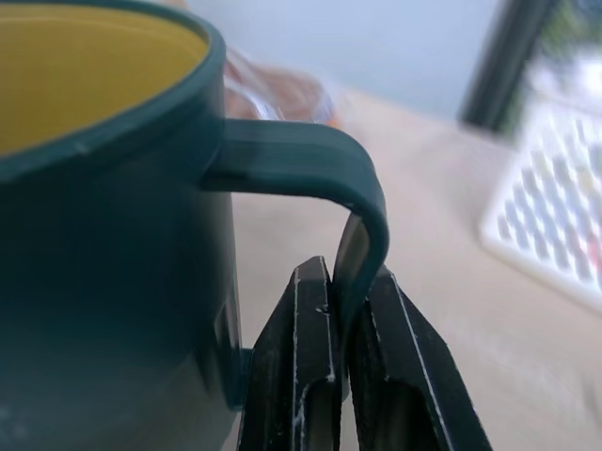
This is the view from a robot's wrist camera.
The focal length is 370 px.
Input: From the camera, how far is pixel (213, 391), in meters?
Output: 0.088 m
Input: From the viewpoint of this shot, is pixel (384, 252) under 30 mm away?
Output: No
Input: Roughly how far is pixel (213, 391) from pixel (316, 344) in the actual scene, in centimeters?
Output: 4.0 cm
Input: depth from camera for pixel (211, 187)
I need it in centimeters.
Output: 6.2 cm
